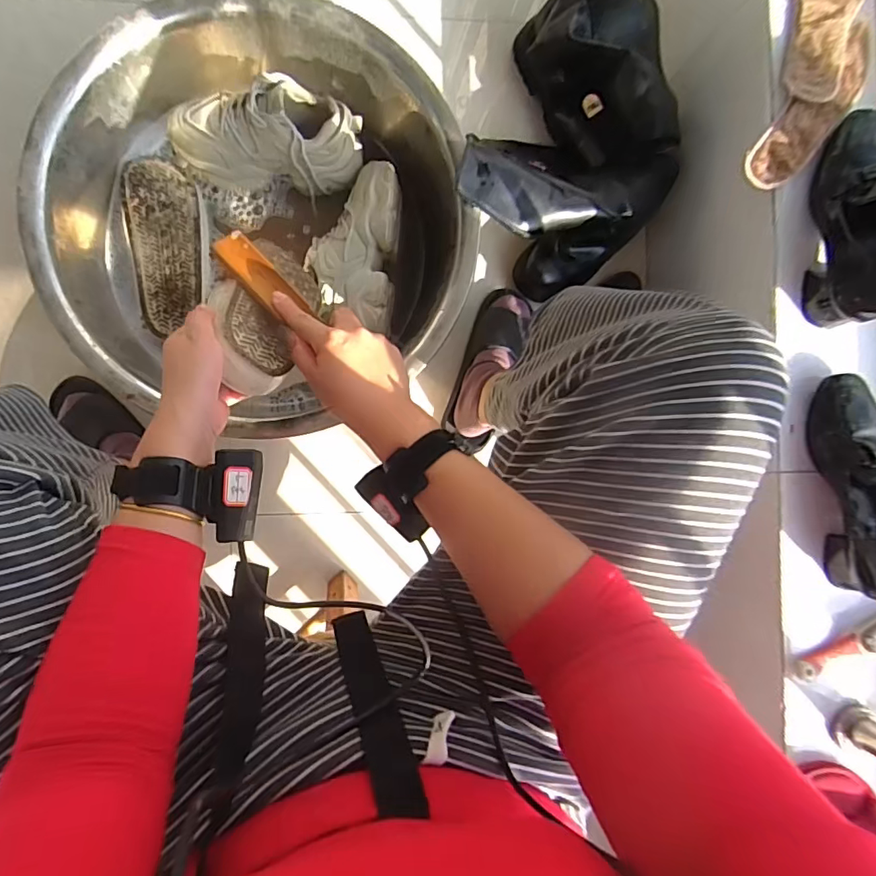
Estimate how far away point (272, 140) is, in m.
0.663
